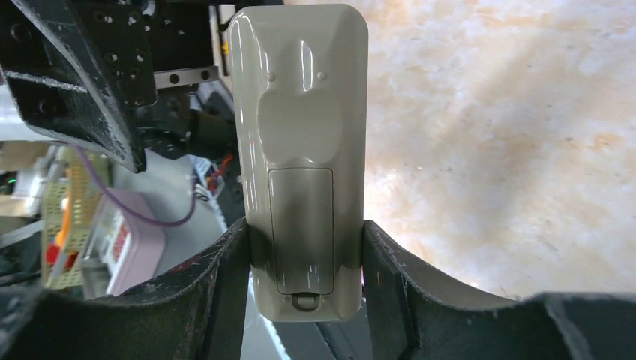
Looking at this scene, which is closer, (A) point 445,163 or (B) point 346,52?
(B) point 346,52

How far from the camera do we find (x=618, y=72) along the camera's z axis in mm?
210

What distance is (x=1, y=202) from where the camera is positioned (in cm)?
100.3

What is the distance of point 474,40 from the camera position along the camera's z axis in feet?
0.899

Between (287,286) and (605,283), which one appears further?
(605,283)

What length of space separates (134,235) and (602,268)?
56.9cm

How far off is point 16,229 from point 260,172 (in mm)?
2709

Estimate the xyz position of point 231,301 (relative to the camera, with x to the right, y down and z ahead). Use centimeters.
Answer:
(-2.5, 3.5, 9.3)

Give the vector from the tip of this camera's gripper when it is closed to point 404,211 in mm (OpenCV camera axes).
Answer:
(81, 6, 142)

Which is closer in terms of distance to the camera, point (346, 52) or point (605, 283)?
point (346, 52)

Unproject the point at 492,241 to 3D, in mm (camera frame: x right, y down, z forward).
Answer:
(131, 44, 242)

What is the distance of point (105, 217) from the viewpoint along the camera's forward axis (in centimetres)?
64.6

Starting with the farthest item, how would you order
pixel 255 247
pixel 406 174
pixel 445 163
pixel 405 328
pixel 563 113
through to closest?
pixel 406 174
pixel 445 163
pixel 563 113
pixel 255 247
pixel 405 328

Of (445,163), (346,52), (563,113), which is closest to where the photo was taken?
(346,52)

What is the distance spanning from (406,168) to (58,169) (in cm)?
106.2

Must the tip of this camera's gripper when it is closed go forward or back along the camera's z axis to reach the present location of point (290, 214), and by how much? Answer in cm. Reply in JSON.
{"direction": "back", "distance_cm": 2.4}

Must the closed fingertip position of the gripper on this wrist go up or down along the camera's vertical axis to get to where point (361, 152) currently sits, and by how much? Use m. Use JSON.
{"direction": "up", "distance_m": 0.032}

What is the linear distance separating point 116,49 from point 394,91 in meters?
0.237

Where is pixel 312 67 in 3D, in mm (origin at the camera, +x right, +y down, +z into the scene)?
(-2, -38, 108)

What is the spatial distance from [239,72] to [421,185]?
0.700 ft

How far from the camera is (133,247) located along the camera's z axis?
1.686 feet

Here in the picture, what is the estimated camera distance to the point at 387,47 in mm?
331

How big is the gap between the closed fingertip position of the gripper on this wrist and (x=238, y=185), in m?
0.309

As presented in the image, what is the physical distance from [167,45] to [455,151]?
0.226m

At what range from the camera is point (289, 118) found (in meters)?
0.114

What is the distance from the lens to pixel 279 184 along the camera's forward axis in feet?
0.399

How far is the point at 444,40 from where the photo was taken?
0.958 ft
